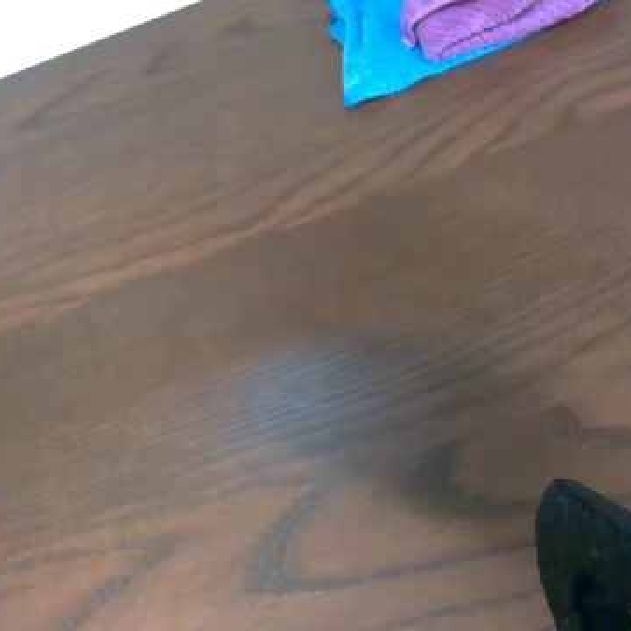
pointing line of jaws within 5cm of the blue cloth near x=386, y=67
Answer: no
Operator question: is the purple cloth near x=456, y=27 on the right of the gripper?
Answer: yes
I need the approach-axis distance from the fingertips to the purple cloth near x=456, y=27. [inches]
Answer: 16in
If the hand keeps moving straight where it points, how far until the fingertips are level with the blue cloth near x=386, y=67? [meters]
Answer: 0.42m
